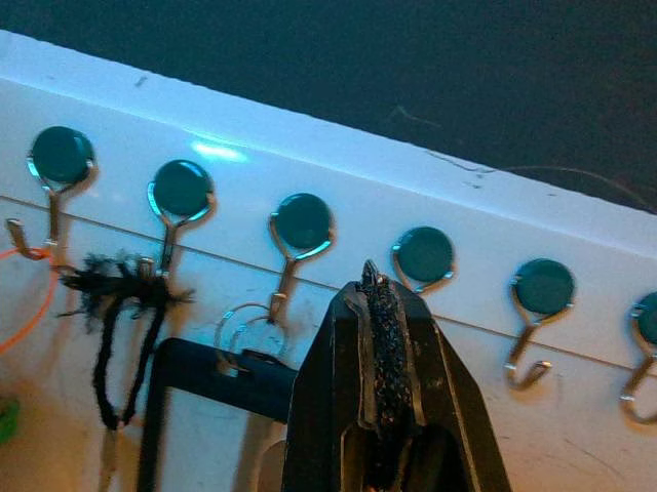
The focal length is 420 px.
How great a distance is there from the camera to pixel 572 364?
0.146 m

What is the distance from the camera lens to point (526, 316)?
145mm

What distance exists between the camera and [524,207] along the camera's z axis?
0.476 feet

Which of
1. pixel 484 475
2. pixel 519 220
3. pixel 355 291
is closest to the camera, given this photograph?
pixel 484 475

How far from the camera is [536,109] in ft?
0.486

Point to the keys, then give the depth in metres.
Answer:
[247, 333], 0.150 metres

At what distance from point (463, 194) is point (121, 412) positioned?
150 millimetres

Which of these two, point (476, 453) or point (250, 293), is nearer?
point (476, 453)

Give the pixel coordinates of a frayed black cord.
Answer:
[117,283]

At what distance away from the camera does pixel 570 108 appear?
14.8 cm

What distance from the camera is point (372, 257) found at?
14.5 cm

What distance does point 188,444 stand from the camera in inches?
6.00

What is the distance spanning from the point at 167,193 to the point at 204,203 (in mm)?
14

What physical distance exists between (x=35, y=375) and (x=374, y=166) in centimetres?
14.9

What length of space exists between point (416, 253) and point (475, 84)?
0.065m

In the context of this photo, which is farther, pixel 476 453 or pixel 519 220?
pixel 519 220

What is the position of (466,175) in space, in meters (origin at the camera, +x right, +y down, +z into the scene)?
(0.049, -0.022, 0.147)

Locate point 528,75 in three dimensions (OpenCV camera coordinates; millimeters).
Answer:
(72, -58, 148)

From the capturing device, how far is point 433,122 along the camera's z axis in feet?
0.486
